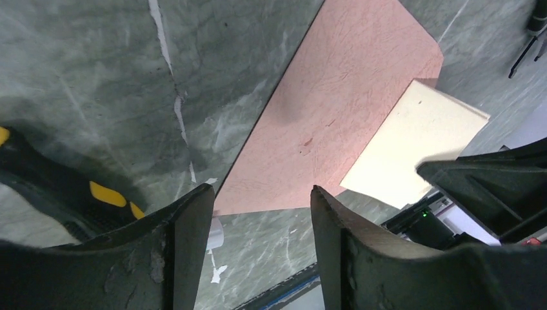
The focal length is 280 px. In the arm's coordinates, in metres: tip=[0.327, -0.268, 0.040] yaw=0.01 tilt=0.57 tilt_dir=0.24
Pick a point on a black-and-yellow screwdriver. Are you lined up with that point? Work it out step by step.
Black-and-yellow screwdriver: at (86, 206)
Where the gripper would land: (238, 158)
Offset right in the image ≈ -0.075 m
Offset up in the image ≈ 0.025 m, ignoring height (the point only appears below the landing spot because of the viewpoint)
Image right, in the arm's axes = (cos(yaw), sin(yaw)) = (cos(0.01), sin(0.01)) = (1.000, 0.010)
Image up, in the arm's axes = (-sin(yaw), cos(yaw)) = (-0.010, 1.000)
Move = offset right × image right + offset up × image up = -0.075 × (1.000, 0.010) + 0.025 × (-0.010, 1.000) = (-0.075, 0.024) m
Target = tip + move = (0.327, -0.268) + (-0.075, 0.024) = (0.252, -0.244) m
Distance to move = √((-0.075)² + 0.024²) = 0.079 m
Lined up (within 0.02 m)? 0.079 ≥ 0.02, so no
